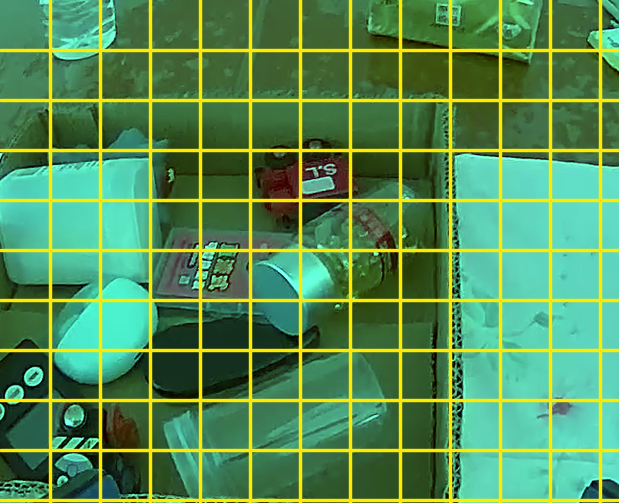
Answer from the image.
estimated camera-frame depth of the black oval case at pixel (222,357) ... 33.5cm
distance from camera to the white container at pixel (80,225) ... 35.7cm
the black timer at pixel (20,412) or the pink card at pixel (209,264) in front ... the black timer
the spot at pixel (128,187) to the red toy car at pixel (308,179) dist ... 10.0cm
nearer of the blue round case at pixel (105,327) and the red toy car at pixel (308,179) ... the blue round case
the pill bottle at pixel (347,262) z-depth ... 32.8cm
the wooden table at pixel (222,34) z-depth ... 57.8cm
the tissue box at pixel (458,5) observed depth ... 51.2cm
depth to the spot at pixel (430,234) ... 39.7cm
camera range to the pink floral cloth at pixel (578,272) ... 39.2cm
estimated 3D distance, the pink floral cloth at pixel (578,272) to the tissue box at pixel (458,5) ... 23.6cm
